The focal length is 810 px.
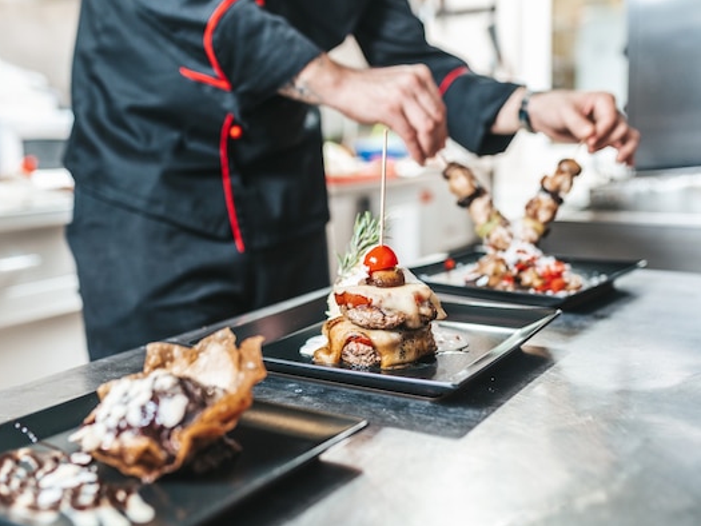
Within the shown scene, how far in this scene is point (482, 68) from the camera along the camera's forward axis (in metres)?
5.75

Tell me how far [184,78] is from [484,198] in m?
0.65

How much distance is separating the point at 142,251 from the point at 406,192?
305cm

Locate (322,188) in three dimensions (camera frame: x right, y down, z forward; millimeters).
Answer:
(-64, -171, 1877)

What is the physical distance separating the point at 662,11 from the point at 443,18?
10.5ft

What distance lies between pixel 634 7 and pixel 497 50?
2654 mm

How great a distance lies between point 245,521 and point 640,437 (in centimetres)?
39

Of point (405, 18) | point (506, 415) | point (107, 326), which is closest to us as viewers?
point (506, 415)

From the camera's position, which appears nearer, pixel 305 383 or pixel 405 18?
pixel 305 383

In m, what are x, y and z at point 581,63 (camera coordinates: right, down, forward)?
(1.48, -1.27, 5.18)

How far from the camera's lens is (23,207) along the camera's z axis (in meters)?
2.68

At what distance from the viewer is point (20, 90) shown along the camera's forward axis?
3204mm

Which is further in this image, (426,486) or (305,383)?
(305,383)

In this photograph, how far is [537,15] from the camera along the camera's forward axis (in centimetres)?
540

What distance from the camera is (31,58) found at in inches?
140

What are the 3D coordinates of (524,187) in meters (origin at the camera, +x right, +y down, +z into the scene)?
(1.19, -0.52, 5.57)

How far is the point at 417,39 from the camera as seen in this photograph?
2009 mm

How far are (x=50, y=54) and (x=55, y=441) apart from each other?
10.6ft

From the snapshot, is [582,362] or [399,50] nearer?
[582,362]

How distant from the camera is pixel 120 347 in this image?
1.65m

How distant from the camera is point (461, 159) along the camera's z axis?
5350 mm

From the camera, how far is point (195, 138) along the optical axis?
5.40 feet

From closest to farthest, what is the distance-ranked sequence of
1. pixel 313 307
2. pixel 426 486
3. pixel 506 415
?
pixel 426 486, pixel 506 415, pixel 313 307
